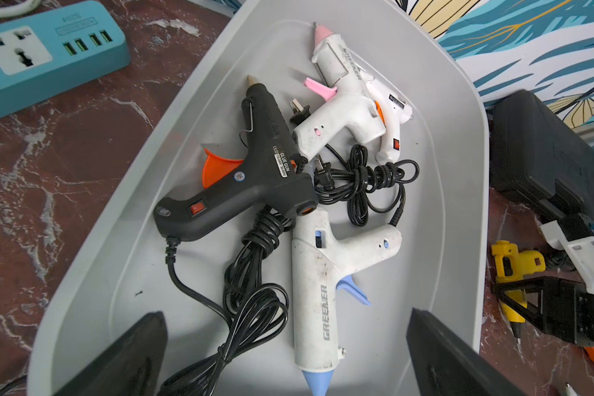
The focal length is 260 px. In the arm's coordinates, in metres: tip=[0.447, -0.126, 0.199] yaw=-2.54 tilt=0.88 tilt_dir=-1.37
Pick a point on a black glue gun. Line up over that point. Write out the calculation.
Black glue gun: pixel (261, 170)
Going straight down, the gripper lands at: (208, 289)
Offset right in the picture ≈ 0.031 m
Offset up in the picture ≈ 0.098 m
Picture right, in the arm's axes = (cos(yaw), sin(yaw)) = (cos(-2.54), sin(-2.54)) = (-0.824, -0.566)
Picture up, in the arm's axes = (-sin(yaw), cos(yaw)) = (0.566, -0.824)
Move = offset right · picture right + offset up · picture up = 0.031 · (-0.824, -0.566) + 0.098 · (0.566, -0.824) = (0.030, -0.098) m
Goal = tip + move = (0.447, -0.126) + (0.030, -0.098) = (0.477, -0.224) m
Distance to move = √(0.030² + (-0.098)²) = 0.102 m
Lined up already (within 0.02 m)? 0.102 ≥ 0.02, so no
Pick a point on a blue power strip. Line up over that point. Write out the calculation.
Blue power strip: pixel (16, 66)
Going straight down, the gripper lands at: (208, 289)
Offset right in the picture ≈ -0.168 m
Offset up in the picture ≈ 0.161 m
Picture right, in the arm's axes = (cos(yaw), sin(yaw)) = (cos(-2.54), sin(-2.54)) = (-0.824, -0.566)
Picture up, in the arm's axes = (-sin(yaw), cos(yaw)) = (0.566, -0.824)
Move = offset right · picture right + offset up · picture up = -0.168 · (-0.824, -0.566) + 0.161 · (0.566, -0.824) = (0.230, -0.038) m
Goal = tip + move = (0.447, -0.126) + (0.230, -0.038) = (0.677, -0.164) m
Distance to move = √(0.230² + (-0.038)²) = 0.233 m
Lined up already (within 0.02 m)? 0.233 ≥ 0.02, so no
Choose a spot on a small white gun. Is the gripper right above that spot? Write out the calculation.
Small white gun: pixel (392, 121)
Going straight down, the gripper lands at: (208, 289)
Offset right in the picture ≈ 0.230 m
Offset up in the picture ≈ 0.202 m
Picture right, in the arm's axes = (cos(yaw), sin(yaw)) = (cos(-2.54), sin(-2.54)) = (-0.824, -0.566)
Picture up, in the arm's axes = (-sin(yaw), cos(yaw)) = (0.566, -0.824)
Move = offset right · picture right + offset up · picture up = 0.230 · (-0.824, -0.566) + 0.202 · (0.566, -0.824) = (-0.075, -0.297) m
Goal = tip + move = (0.447, -0.126) + (-0.075, -0.297) = (0.372, -0.423) m
Distance to move = √((-0.075)² + (-0.297)²) = 0.306 m
Lined up (within 0.02 m)? 0.306 ≥ 0.02, so no
